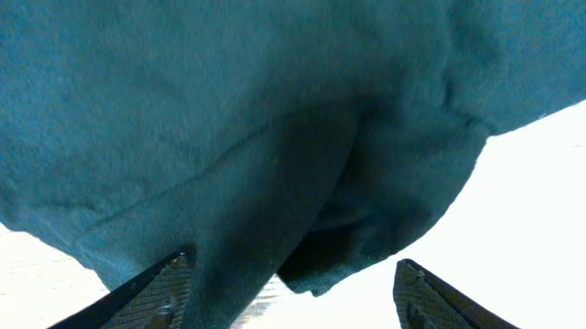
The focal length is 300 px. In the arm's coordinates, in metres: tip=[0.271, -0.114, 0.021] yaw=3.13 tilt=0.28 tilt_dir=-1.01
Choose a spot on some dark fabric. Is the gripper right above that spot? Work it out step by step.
Dark fabric: pixel (259, 132)
Where the gripper would land: (300, 242)
Error right in the image ~ -0.016 m
Error up in the image ~ 0.042 m
Image right, in the arm's axes = (cos(yaw), sin(yaw)) = (cos(3.13), sin(3.13)) = (-1.000, 0.012)
Image up, in the arm's axes = (-sin(yaw), cos(yaw)) = (-0.012, -1.000)
Move = error right * image right + error up * image up = -0.016 * (-1.000, 0.012) + 0.042 * (-0.012, -1.000) = (0.015, -0.042) m
New position = tip + move = (0.271, -0.114) + (0.015, -0.042) = (0.286, -0.156) m
Distance to move = sqrt(0.015**2 + (-0.042)**2) = 0.045 m
Lined up (within 0.02 m)? 0.045 >= 0.02, so no
